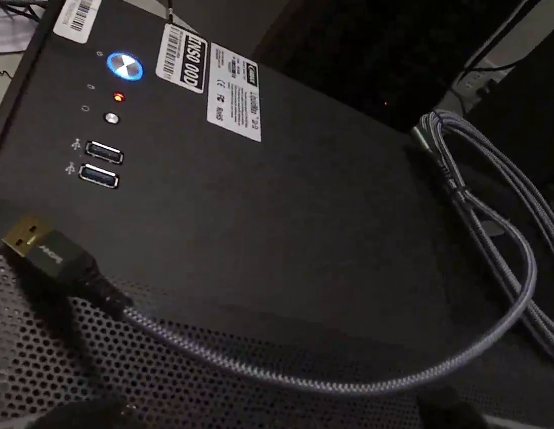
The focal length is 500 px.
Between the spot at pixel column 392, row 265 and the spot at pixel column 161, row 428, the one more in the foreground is the spot at pixel column 161, row 428.
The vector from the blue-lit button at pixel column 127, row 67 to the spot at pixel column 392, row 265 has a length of 16cm.
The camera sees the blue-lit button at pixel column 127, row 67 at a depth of 24cm.
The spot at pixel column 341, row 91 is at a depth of 113cm.
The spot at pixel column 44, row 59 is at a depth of 21cm.
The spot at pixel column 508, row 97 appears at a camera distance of 49cm.
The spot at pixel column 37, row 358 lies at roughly 14cm from the camera.
